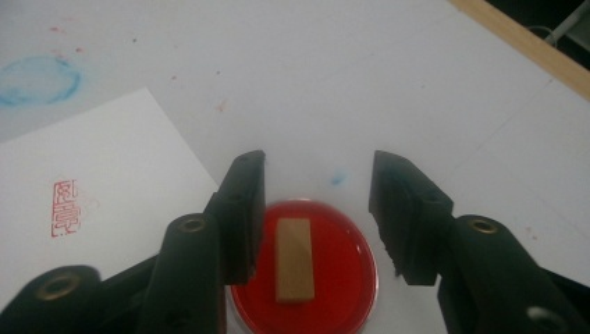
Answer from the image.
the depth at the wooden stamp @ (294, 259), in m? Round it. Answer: 0.13
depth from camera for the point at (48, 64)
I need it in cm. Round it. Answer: 21
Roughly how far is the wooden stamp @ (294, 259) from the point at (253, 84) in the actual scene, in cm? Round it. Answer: 15
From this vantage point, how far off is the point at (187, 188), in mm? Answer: 179
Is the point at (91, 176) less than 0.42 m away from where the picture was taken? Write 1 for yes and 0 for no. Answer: 1
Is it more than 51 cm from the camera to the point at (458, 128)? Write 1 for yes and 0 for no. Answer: 0
